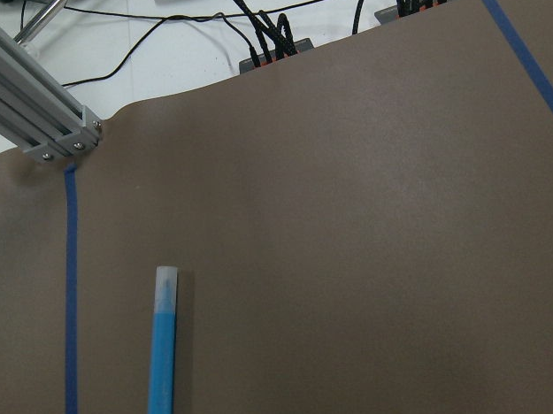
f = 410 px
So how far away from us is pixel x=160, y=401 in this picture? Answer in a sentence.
In this image, the depth of pixel x=160, y=401 is roughly 0.274 meters.
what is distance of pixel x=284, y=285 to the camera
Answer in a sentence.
From the viewpoint of this photo, pixel x=284, y=285 is 0.296 meters away.
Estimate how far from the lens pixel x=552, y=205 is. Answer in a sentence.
The distance from the camera to pixel x=552, y=205 is 0.273 meters.
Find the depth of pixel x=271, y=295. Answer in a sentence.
As far as I can tell, pixel x=271, y=295 is 0.296 meters from the camera.
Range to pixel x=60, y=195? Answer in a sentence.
In camera coordinates, pixel x=60, y=195 has a depth of 0.379 meters.
